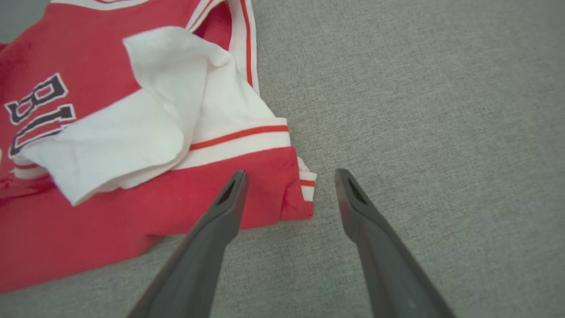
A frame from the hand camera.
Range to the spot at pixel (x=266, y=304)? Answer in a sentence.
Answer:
The estimated depth of the spot at pixel (x=266, y=304) from the camera is 119 mm.
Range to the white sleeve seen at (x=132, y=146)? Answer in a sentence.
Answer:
The estimated depth of the white sleeve seen at (x=132, y=146) from the camera is 117 mm.
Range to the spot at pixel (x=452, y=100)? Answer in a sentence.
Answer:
The estimated depth of the spot at pixel (x=452, y=100) from the camera is 140 mm.
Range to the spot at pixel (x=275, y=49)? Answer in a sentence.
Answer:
The estimated depth of the spot at pixel (x=275, y=49) from the camera is 160 mm.
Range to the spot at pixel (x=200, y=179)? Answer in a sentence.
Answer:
The estimated depth of the spot at pixel (x=200, y=179) from the camera is 127 mm.
